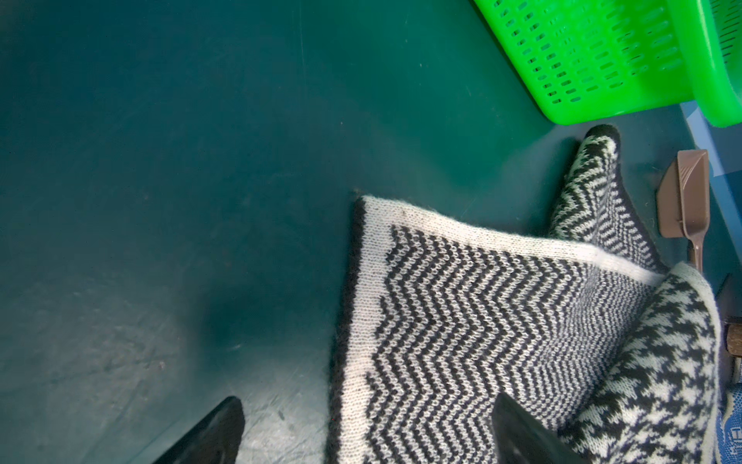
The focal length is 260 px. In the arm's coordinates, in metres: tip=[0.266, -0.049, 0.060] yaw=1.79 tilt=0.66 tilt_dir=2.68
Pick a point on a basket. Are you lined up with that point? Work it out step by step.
Basket: at (604, 58)
Spot straight below the gripper: (329, 346)
Error right in the image ≈ 0.152 m
Error up in the image ≈ 0.156 m
Image right, in the arm's axes = (cos(yaw), sin(yaw)) = (cos(1.79), sin(1.79)) = (-0.217, 0.976)
Image up, in the arm's axes = (-sin(yaw), cos(yaw)) = (-0.976, -0.217)
Move = error right * image right + error up * image up = 0.152 * (-0.217, 0.976) + 0.156 * (-0.976, -0.217) = (-0.185, 0.114) m
Goal = tip + move = (0.266, -0.049) + (-0.185, 0.114) = (0.081, 0.065) m
Distance to move = sqrt((-0.185)^2 + 0.114^2) = 0.217 m
Lined up (within 0.02 m)? 0.217 >= 0.02, so no
